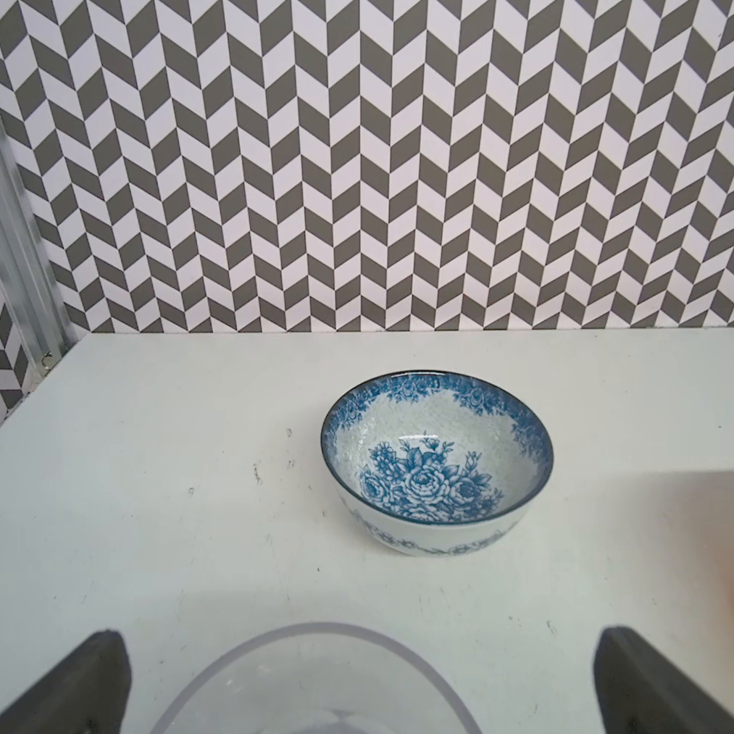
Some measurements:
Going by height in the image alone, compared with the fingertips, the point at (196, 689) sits lower.
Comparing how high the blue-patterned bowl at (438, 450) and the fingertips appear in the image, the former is higher.
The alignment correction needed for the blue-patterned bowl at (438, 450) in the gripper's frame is 7.9 cm right and 10.9 cm down.
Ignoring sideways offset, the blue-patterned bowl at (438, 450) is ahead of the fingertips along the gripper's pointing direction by 19.0 cm.
